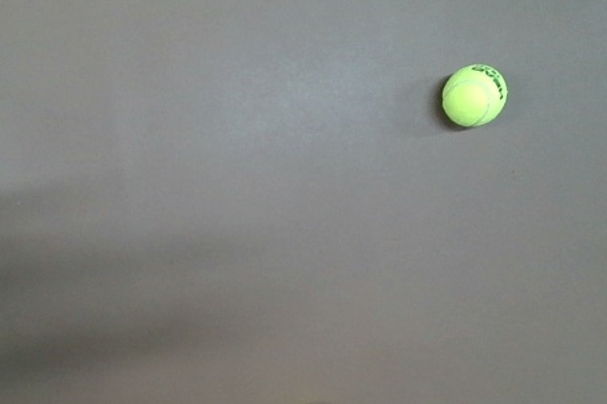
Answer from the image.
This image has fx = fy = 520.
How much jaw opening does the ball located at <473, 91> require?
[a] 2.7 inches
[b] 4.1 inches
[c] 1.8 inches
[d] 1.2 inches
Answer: [a] 2.7 inches
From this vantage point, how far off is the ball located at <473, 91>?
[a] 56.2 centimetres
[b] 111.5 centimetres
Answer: [a] 56.2 centimetres
